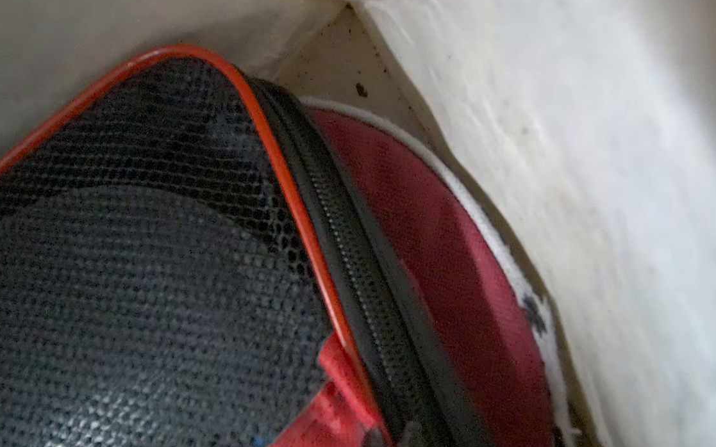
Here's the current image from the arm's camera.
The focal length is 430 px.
I'm trying to figure out if point (108,344) or point (362,308) is closer to the camera. Which? Tell me briefly. Point (362,308) is closer.
Point (294,120) or point (402,421), which one's closer? Tell me briefly. point (402,421)
Compute the depth of the maroon paddle case seen at (452,231) in camera coordinates. Give it in centimetres. Tell me briefly. The depth is 14.4 centimeters.
How far does the camera sit from point (442,207)? Give it in centimetres. Tell me briefly. 14.6 centimeters from the camera.
